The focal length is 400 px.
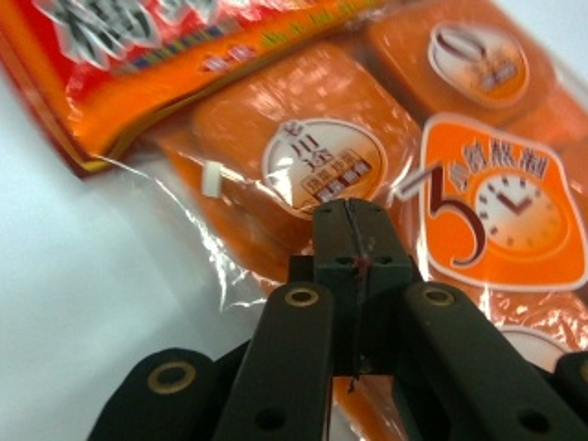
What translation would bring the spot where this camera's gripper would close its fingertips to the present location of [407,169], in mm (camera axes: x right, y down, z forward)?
(16, -21, -8)

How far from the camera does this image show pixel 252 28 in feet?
0.447

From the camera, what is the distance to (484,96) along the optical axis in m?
0.122

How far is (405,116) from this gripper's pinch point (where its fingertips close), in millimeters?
42

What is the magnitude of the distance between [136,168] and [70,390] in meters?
0.065

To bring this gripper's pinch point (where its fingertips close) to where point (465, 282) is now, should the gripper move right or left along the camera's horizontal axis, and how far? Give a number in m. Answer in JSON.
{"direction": "right", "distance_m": 0.027}

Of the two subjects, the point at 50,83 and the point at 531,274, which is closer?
the point at 531,274

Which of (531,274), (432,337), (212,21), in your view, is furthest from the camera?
(212,21)

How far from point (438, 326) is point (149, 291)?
0.087 m

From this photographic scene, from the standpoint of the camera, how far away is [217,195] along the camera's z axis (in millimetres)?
102

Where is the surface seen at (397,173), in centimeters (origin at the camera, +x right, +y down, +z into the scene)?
(2.7, -1.2, 10.5)

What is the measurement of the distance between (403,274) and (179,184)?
0.223 ft

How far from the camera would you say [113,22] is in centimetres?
13.1

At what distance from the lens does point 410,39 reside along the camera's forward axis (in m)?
0.131

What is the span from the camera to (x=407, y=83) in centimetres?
12.1

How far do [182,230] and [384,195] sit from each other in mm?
60

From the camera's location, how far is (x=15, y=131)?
0.446ft

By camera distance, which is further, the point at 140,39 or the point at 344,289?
the point at 140,39

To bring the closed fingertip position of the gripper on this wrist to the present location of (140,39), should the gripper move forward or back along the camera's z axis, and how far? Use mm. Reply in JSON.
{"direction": "forward", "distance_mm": 19}

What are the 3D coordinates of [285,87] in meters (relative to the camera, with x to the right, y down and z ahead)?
(-0.002, -0.039, 0.117)

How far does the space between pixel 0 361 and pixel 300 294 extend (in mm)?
91

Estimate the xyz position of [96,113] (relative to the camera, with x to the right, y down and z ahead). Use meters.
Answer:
(-0.061, -0.033, 0.124)

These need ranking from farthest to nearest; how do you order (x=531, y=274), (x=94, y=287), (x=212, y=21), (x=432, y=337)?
(x=212, y=21), (x=94, y=287), (x=531, y=274), (x=432, y=337)

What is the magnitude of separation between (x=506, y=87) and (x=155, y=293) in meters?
0.127

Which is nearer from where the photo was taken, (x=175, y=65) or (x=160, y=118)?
(x=160, y=118)

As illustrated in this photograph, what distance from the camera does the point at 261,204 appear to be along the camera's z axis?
102mm

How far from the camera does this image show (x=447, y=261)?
0.095 meters
